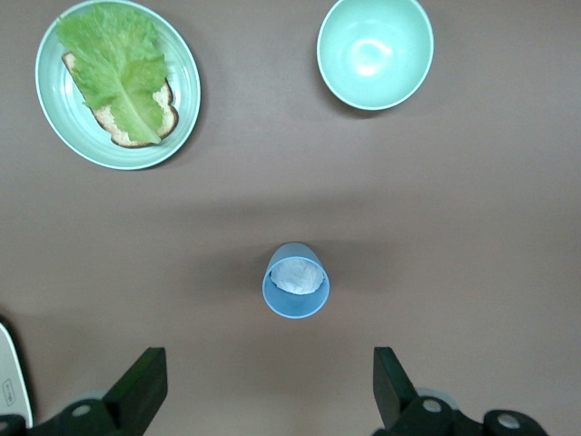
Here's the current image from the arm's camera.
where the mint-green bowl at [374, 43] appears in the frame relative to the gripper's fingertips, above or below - above
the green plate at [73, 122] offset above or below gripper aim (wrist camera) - up 16.6 centimeters
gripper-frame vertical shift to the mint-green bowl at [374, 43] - up 26.5 centimeters
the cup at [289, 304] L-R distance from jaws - right 0.4 centimeters
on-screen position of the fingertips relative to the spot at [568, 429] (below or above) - above
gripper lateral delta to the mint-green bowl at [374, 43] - right 11.3 centimeters
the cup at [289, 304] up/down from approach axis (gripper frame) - down 6.9 centimeters
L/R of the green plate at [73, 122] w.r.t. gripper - left
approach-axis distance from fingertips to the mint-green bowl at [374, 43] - 30.7 centimeters
